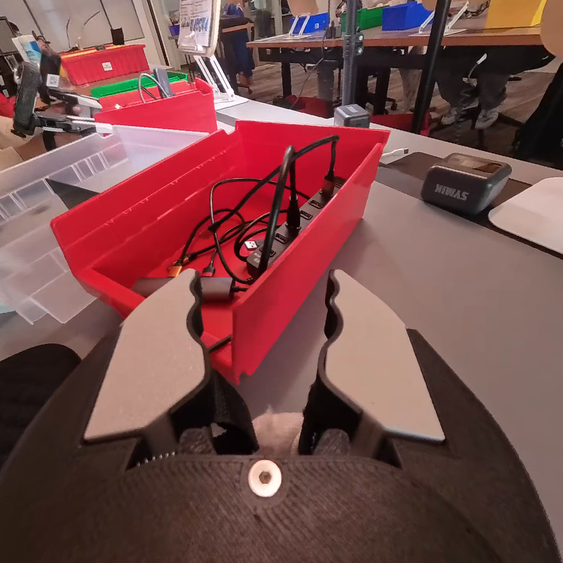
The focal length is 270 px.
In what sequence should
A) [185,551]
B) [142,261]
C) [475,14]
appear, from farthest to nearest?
[475,14] → [142,261] → [185,551]

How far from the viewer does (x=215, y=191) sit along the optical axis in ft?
1.250

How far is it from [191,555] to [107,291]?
0.241m

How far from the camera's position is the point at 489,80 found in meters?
1.798

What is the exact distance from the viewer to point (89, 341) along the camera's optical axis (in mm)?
263

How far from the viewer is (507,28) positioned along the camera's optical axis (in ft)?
4.290

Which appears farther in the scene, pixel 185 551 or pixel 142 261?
pixel 142 261

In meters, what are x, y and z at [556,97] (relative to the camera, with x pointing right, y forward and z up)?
(1.300, 1.415, 0.874)

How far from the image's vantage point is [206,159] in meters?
0.357

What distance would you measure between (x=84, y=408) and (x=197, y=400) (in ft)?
0.086

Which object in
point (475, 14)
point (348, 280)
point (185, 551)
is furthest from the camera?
point (475, 14)

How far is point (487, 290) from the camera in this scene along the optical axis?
0.897 ft

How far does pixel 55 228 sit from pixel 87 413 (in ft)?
0.786

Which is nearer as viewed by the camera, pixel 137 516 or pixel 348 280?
pixel 137 516

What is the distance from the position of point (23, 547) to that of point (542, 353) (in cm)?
30.7

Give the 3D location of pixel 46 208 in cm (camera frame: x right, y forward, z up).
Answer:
(-35.3, 39.1, 10.9)

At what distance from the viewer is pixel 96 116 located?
0.558 meters

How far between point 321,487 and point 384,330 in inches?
2.18

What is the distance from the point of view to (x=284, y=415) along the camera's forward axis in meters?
0.200

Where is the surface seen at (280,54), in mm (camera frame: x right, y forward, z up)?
(-15, 2378, 1913)

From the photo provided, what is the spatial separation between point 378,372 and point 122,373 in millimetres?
70

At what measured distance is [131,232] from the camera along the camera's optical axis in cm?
29.2

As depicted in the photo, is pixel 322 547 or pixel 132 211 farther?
pixel 132 211
